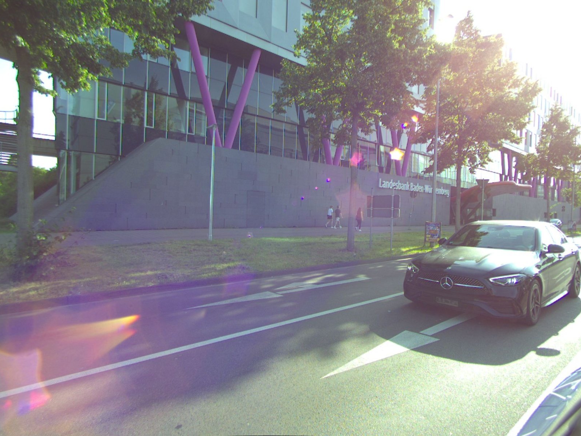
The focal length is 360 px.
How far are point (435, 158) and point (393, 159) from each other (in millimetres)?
18185

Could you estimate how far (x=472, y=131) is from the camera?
2108 centimetres

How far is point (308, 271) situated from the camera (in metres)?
9.63

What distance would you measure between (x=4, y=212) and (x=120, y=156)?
13536 millimetres

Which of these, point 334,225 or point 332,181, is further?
point 332,181

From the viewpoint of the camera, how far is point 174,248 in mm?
12165

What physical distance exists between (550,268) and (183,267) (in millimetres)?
7312

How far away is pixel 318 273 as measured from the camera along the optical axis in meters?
9.33

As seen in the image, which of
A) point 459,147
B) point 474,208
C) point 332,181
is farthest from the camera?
point 474,208

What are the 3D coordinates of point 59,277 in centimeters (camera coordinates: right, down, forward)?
(-474, 117, 717)

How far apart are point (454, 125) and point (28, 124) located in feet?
68.8

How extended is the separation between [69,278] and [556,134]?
132ft

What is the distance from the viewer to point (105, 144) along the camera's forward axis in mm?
19722

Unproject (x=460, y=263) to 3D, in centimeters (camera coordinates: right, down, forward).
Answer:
(253, 65, 554)

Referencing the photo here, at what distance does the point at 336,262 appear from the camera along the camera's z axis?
34.7ft

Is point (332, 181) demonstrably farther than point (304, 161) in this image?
Yes

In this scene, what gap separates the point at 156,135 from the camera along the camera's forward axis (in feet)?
70.8

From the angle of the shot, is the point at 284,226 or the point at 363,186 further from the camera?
the point at 363,186

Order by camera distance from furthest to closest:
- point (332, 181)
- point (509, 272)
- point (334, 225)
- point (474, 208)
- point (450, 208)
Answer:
point (474, 208)
point (450, 208)
point (332, 181)
point (334, 225)
point (509, 272)

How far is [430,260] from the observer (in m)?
5.88

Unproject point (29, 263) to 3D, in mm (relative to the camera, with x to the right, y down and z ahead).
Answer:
(-5006, 850, 6670)

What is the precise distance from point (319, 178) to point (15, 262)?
23.4 meters

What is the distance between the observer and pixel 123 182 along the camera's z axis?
18.2m
